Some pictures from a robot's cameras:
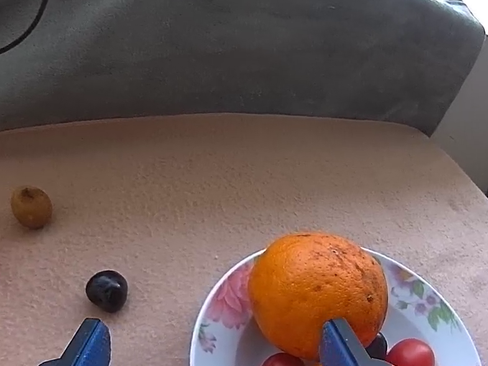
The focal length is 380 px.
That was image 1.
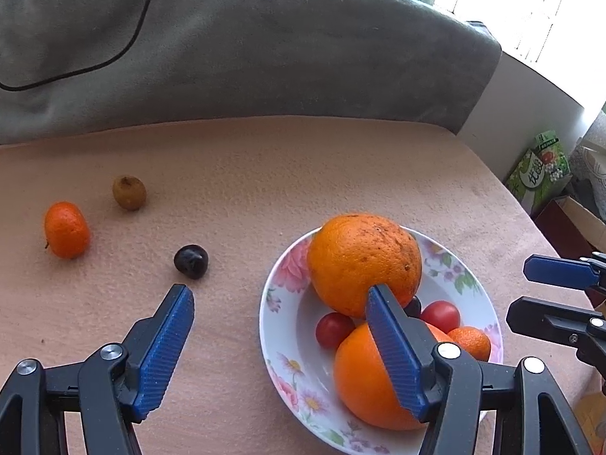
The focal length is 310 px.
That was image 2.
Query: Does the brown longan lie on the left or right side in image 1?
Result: Left
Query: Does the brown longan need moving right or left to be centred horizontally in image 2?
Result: Right
